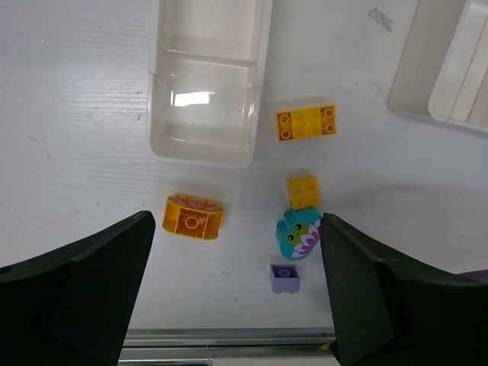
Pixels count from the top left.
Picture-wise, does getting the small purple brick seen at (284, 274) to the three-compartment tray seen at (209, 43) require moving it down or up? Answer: up
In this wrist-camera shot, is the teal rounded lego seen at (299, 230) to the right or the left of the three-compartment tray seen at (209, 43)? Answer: right
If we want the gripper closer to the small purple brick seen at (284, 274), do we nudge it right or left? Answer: right
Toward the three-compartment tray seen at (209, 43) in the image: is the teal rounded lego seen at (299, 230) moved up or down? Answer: up
